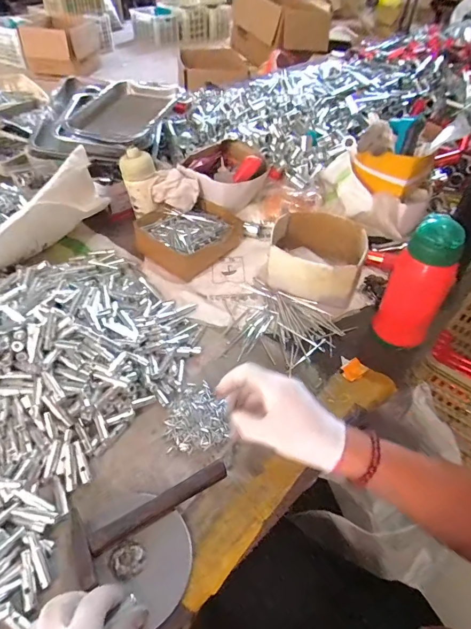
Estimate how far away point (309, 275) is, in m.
0.63
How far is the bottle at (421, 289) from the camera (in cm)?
52.5
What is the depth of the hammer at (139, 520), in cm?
40.8
